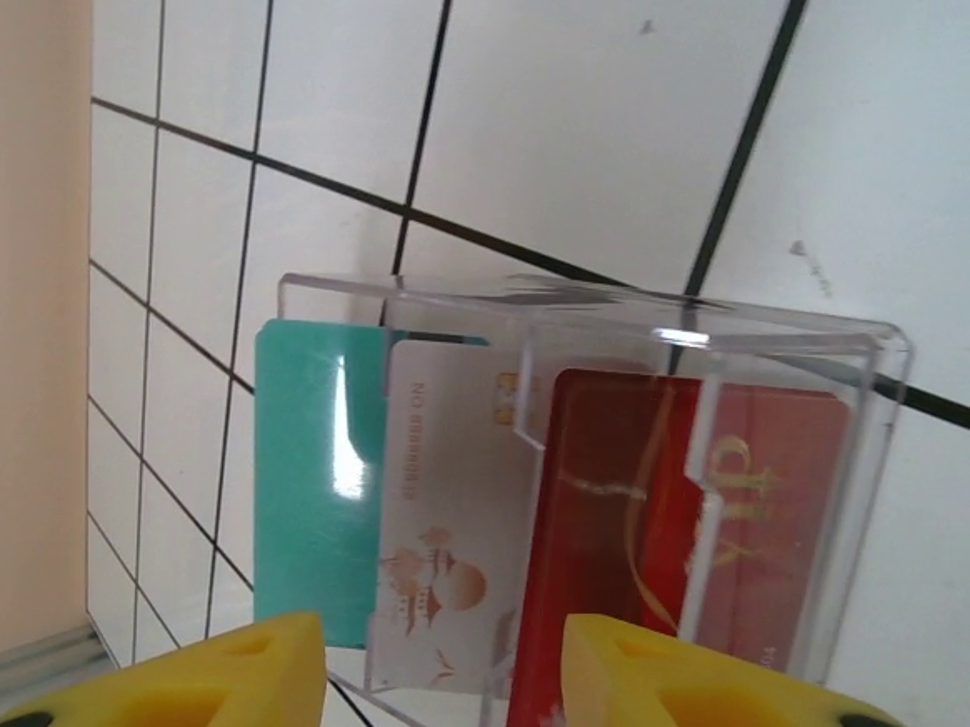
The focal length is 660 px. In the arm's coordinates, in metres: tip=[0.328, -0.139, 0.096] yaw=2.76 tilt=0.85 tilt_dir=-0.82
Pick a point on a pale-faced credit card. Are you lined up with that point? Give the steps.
Pale-faced credit card: pixel (445, 532)
Where the gripper would land if lowered vertically: (613, 561)
Error right in the picture ≈ -0.037 m
Error up in the picture ≈ -0.001 m
Picture right, in the arm's axes = (cos(yaw), sin(yaw)) = (cos(2.76), sin(2.76)) = (-0.928, 0.372)
Picture up, in the arm's axes = (-sin(yaw), cos(yaw)) = (-0.372, -0.928)
Move = error right × picture right + error up × picture up = -0.037 × (-0.928, 0.372) + (-0.001) × (-0.372, -0.928) = (0.035, -0.013) m
Goal = tip + move = (0.328, -0.139) + (0.035, -0.013) = (0.363, -0.152) m
Distance to move = √(0.035² + (-0.013)²) = 0.037 m
Lined up (within 0.02 m)? 0.037 ≥ 0.02, so no
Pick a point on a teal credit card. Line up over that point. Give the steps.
Teal credit card: pixel (312, 484)
Where the gripper would land if lowered vertically: (613, 561)
Error right in the picture ≈ -0.068 m
Error up in the picture ≈ 0.006 m
Picture right, in the arm's axes = (cos(yaw), sin(yaw)) = (cos(2.76), sin(2.76)) = (-0.928, 0.372)
Picture up, in the arm's axes = (-sin(yaw), cos(yaw)) = (-0.372, -0.928)
Move = error right × picture right + error up × picture up = -0.068 × (-0.928, 0.372) + 0.006 × (-0.372, -0.928) = (0.061, -0.031) m
Goal = tip + move = (0.328, -0.139) + (0.061, -0.031) = (0.389, -0.170) m
Distance to move = √(0.061² + (-0.031)²) = 0.068 m
Already lined up (within 0.02 m)? 0.068 ≥ 0.02, so no
